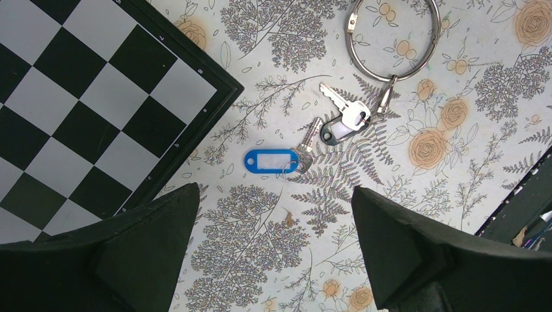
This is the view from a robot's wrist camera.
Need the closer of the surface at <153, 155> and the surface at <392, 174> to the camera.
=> the surface at <153, 155>
